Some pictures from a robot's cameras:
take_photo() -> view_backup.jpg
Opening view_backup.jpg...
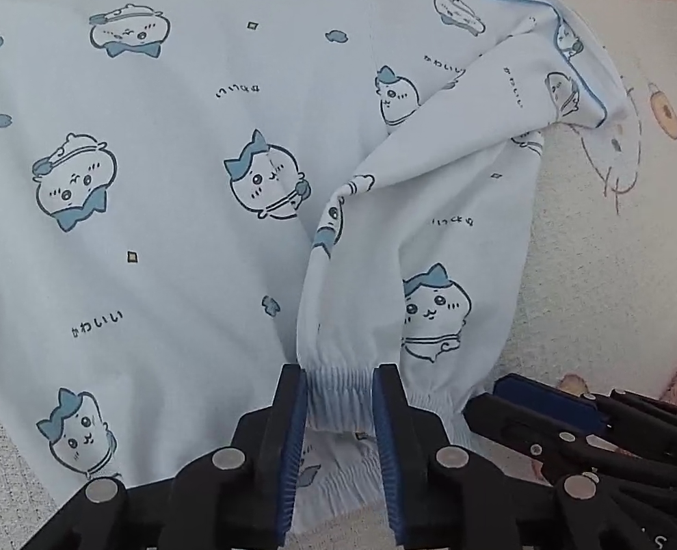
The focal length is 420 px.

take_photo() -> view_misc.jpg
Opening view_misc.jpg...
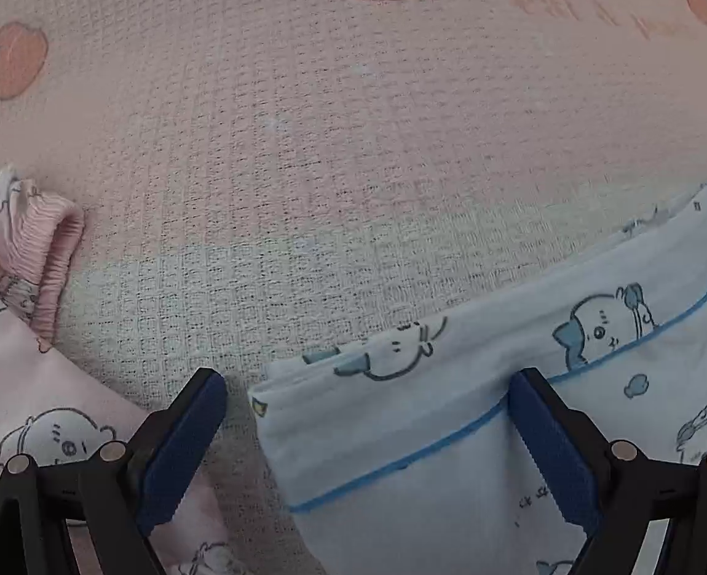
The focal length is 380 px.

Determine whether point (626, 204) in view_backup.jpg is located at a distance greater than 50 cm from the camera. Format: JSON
{"result": false}
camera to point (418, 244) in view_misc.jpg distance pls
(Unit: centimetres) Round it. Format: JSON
{"result_cm": 13}
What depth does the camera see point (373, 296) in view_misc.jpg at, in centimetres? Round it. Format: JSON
{"result_cm": 13}
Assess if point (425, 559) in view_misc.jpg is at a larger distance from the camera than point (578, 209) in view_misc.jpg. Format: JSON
{"result": false}
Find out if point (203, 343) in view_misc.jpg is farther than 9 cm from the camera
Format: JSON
{"result": true}
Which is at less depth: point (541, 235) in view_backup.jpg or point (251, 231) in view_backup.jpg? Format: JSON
{"result": "point (251, 231) in view_backup.jpg"}
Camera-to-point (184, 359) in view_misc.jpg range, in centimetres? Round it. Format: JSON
{"result_cm": 13}
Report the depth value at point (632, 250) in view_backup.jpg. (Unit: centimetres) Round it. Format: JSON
{"result_cm": 26}
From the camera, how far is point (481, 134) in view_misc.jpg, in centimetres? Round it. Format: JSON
{"result_cm": 14}
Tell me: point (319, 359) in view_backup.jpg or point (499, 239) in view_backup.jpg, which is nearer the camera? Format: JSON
{"result": "point (319, 359) in view_backup.jpg"}
